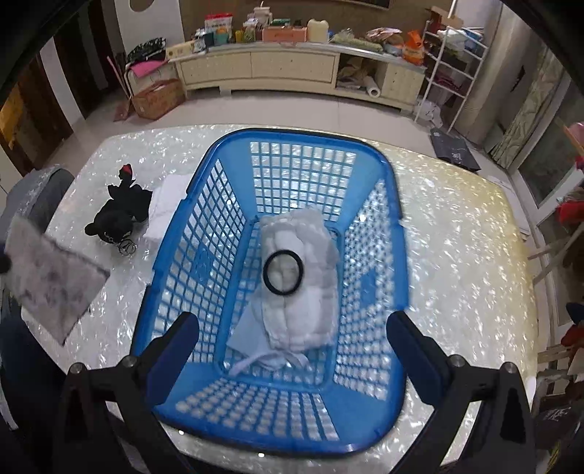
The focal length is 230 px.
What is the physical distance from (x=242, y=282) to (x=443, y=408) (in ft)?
0.801

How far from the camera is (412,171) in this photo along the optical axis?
37.3 cm

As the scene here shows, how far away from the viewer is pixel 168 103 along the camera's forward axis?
1.195 metres

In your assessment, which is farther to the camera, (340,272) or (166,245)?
(340,272)

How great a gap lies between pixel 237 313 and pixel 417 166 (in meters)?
0.416

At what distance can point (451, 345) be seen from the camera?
0.232m

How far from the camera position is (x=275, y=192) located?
0.274 meters

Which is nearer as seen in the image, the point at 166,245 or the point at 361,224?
the point at 166,245

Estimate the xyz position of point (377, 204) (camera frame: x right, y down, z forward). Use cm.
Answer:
(8.0, -4.1, 20.0)

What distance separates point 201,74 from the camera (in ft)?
3.713

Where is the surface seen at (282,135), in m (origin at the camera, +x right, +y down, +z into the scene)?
(-0.012, -0.115, 0.209)

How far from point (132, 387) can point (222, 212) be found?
198 mm

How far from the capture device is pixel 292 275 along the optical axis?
0.222 metres

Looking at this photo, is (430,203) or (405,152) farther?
(405,152)

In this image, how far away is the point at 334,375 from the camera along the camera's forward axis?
0.690 ft

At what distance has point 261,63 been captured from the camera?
3.559 feet

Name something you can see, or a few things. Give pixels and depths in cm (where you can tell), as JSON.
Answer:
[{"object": "white shelf rack", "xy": [453, 62]}, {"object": "metal key ring", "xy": [126, 248]}, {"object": "blue basket", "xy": [387, 160], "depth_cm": 19.3}, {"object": "cardboard box", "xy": [157, 98], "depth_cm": 109.1}, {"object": "grey fuzzy cloth", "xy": [51, 277]}, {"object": "black hair tie", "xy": [283, 272]}]

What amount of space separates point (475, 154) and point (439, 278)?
162.7cm
